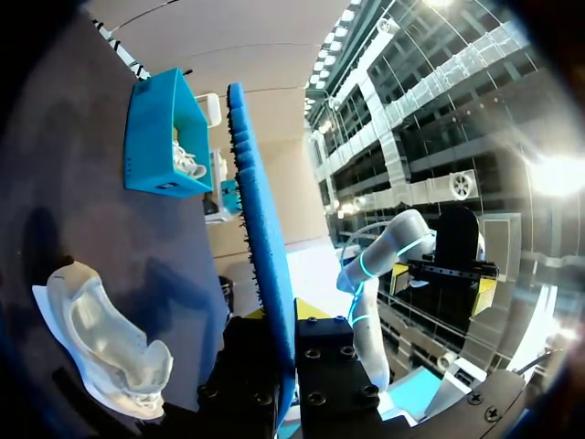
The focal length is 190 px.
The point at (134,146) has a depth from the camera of 0.3 meters.
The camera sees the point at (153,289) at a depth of 0.4 meters.
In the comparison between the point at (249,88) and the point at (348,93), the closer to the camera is the point at (249,88).
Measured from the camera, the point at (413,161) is 4.4 meters away.
